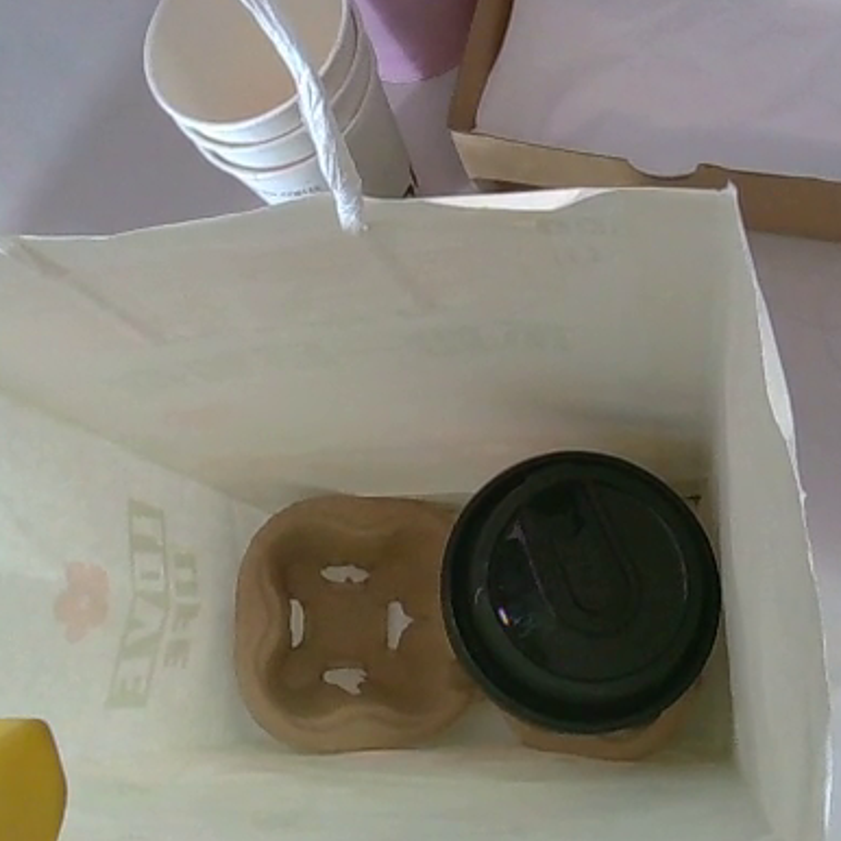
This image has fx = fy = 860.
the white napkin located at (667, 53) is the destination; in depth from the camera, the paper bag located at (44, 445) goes farther
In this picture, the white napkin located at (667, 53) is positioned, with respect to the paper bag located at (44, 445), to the right.
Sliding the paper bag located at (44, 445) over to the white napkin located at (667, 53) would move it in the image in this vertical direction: up.
